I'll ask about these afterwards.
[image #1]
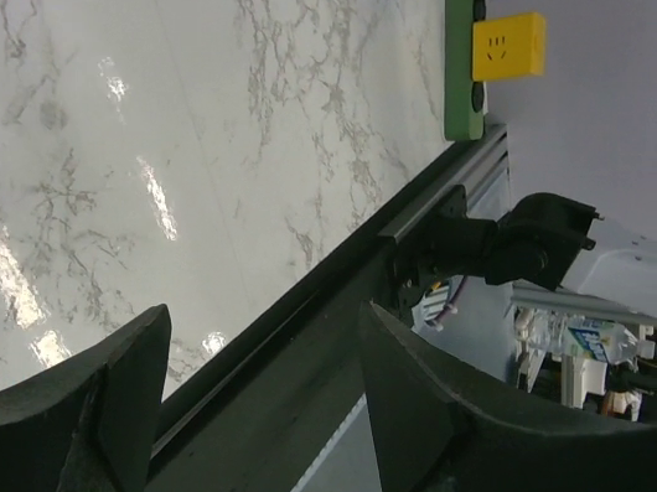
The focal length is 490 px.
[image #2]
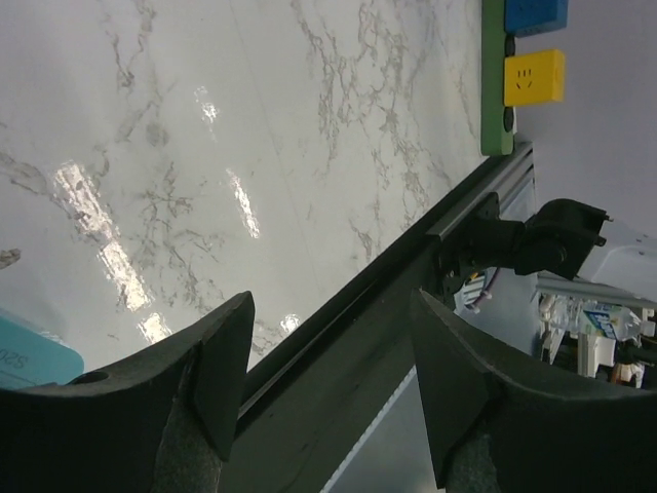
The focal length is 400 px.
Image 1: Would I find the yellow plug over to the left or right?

right

